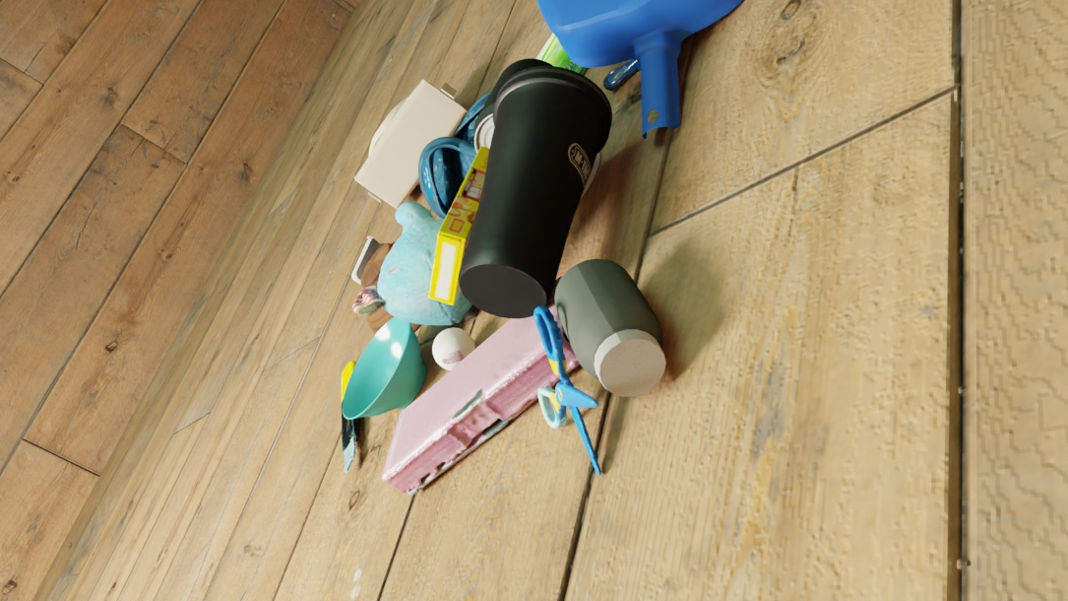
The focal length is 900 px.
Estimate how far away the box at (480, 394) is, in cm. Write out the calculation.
Edge pixels: (383, 478), (542, 343)
Actual size parallel to the image plane: about 17.5 cm
Size in the image = sqrt((542 - 383)^2 + (478 - 343)^2) = 209 px
Depth = focal length * actual size / size in the image = 900 * 17.5 / 209 = 75.4 cm
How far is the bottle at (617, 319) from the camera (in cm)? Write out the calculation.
Edge pixels: (579, 263), (644, 394)
Actual size parallel to the image plane: about 10.0 cm
Size in the image = sqrt((644 - 579)^2 + (394 - 263)^2) = 146 px
Depth = focal length * actual size / size in the image = 900 * 10.0 / 146 = 61.6 cm
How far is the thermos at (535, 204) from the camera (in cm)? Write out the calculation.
Edge pixels: (559, 67), (513, 317)
Actual size parallel to the image plane: about 21.3 cm
Size in the image = sqrt((559 - 513)^2 + (317 - 67)^2) = 254 px
Depth = focal length * actual size / size in the image = 900 * 21.3 / 254 = 75.5 cm
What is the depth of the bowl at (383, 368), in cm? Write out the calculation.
Edge pixels: (416, 336), (344, 418)
Actual size parallel to the image plane: about 11.3 cm
Size in the image = sqrt((416 - 344)^2 + (418 - 336)^2) = 109 px
Depth = focal length * actual size / size in the image = 900 * 11.3 / 109 = 93.3 cm
